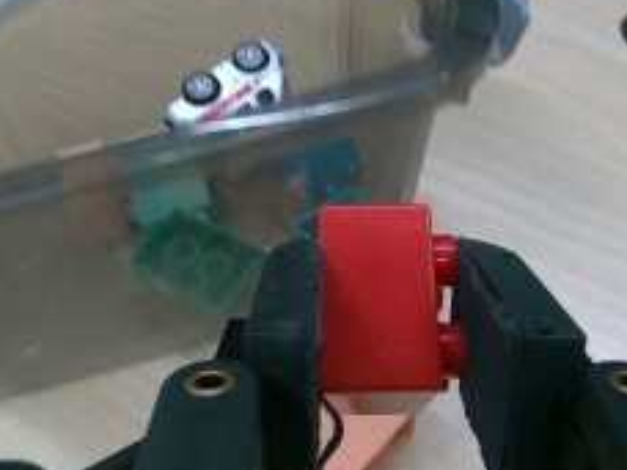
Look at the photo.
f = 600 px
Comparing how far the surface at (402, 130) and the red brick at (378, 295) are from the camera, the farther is the surface at (402, 130).
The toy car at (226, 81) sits 27.0 cm from the camera.
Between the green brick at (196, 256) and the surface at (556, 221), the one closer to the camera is the green brick at (196, 256).
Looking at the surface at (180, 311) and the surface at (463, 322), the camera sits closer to the surface at (463, 322).
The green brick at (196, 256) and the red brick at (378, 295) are 10.3 cm apart.
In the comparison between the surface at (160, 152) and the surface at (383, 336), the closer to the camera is the surface at (383, 336).
